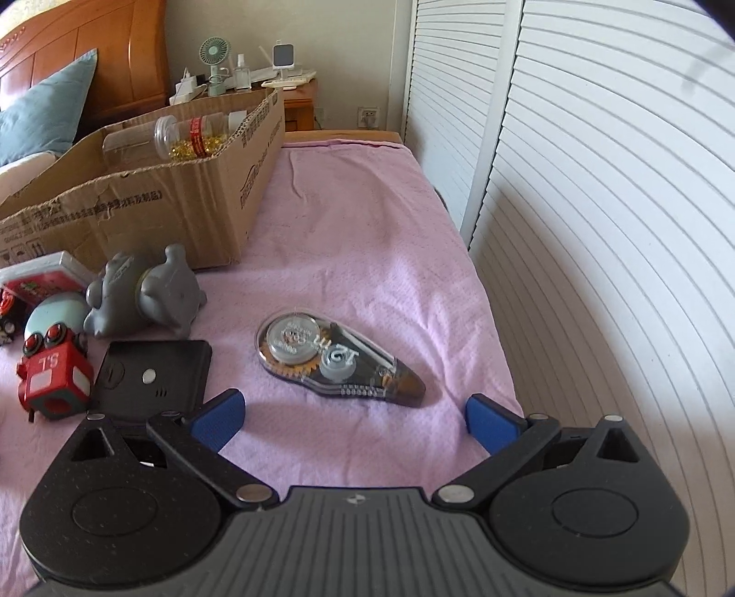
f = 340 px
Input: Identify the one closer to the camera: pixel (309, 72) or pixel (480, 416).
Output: pixel (480, 416)
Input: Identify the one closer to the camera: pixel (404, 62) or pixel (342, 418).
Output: pixel (342, 418)
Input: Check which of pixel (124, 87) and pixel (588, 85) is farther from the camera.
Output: pixel (124, 87)
